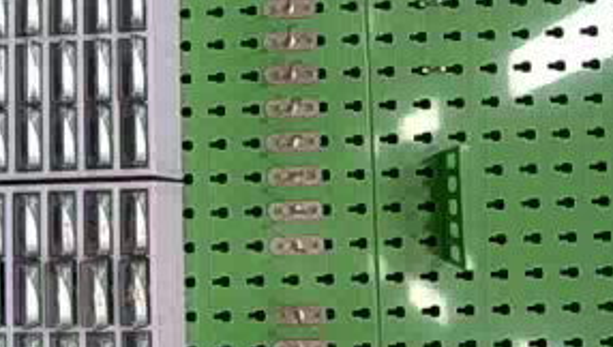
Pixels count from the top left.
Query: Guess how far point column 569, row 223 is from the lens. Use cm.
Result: Approximately 69.3 cm
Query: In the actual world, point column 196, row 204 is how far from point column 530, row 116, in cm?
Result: Approximately 50.0 cm
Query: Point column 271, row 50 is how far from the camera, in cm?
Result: Approximately 68.2 cm
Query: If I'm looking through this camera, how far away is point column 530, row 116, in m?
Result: Approximately 0.698 m
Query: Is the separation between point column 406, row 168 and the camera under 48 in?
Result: Yep
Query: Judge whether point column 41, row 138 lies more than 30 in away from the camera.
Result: Nope
